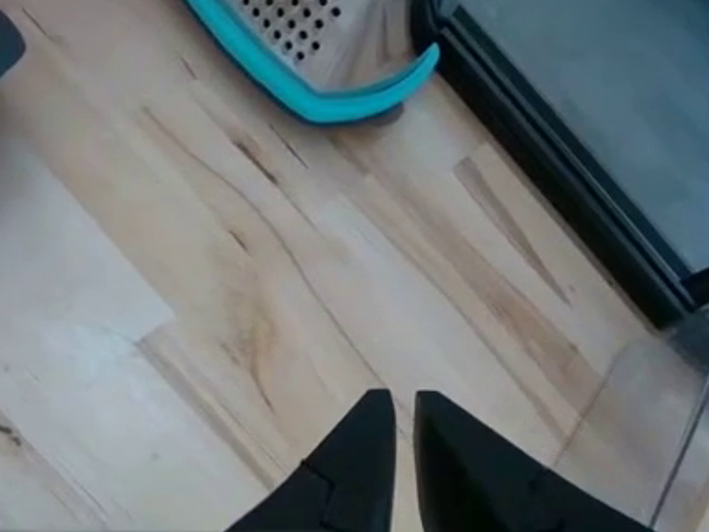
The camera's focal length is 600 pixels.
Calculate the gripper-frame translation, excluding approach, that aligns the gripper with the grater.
26 mm to the left; 77 mm up

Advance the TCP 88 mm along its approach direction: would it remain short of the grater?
yep

